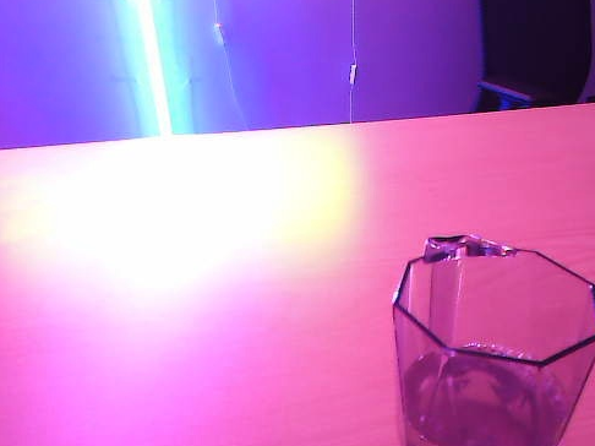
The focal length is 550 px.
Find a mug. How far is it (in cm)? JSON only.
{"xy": [498, 380], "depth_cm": 18.8}
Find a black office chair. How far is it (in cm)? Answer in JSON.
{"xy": [534, 32], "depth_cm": 163.9}
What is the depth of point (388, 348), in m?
0.34
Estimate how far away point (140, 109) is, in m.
1.75
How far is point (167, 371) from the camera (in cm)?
32.5
